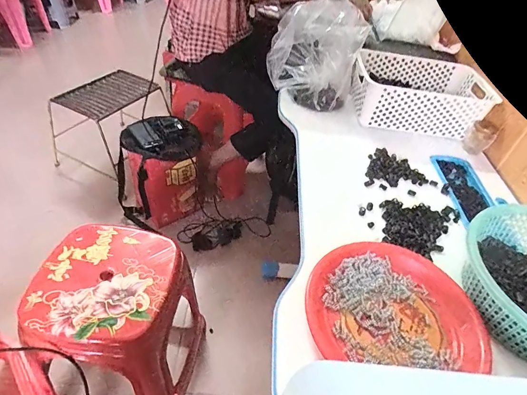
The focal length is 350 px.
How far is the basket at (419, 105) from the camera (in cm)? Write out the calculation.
Opposite edges: (352, 79), (501, 102)
Real size ≈ 36.8 cm
Size in the image = √((501 - 352)² + (102 - 79)²) = 151 px
Distance = focal length · real size / size in the image = 350 · 36.8 / 151 = 85.3 cm
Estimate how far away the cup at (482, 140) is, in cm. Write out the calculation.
Opposite edges: (493, 124), (465, 151)
Real size ≈ 8.8 cm
Size in the image = √((493 - 465)² + (151 - 124)²) = 39 px
Distance = focal length · real size / size in the image = 350 · 8.8 / 39 = 79.0 cm
